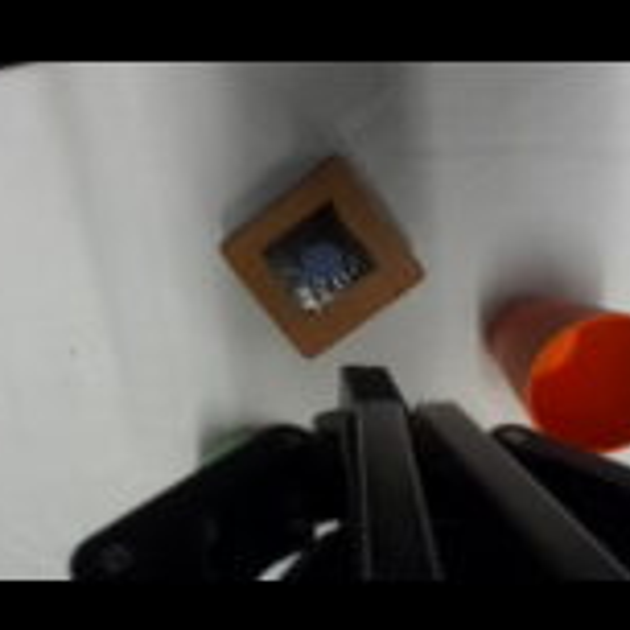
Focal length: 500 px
**need distance the surface at (x=22, y=146) to the surface at (x=199, y=405)
I need it in mm. Number only.**
207

**camera to the surface at (x=199, y=405) distance pls
I need it in mm. Number only.**
353

**From this vantage point, how far off is the surface at (x=393, y=459) in mm? Number only.**
95

**From the surface at (x=434, y=306), how far is the surface at (x=393, y=459) in mm? Number only.**
259

